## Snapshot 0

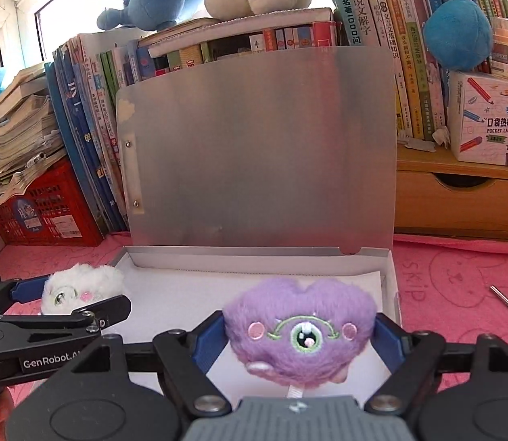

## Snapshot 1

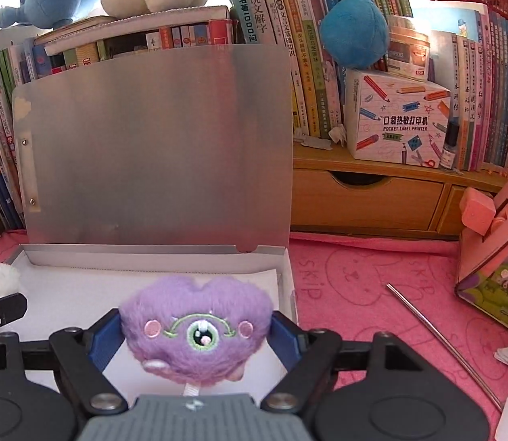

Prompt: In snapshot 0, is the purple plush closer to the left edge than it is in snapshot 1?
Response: no

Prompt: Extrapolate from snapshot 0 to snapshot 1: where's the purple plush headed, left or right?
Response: left

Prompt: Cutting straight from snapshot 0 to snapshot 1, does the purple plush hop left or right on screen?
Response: left

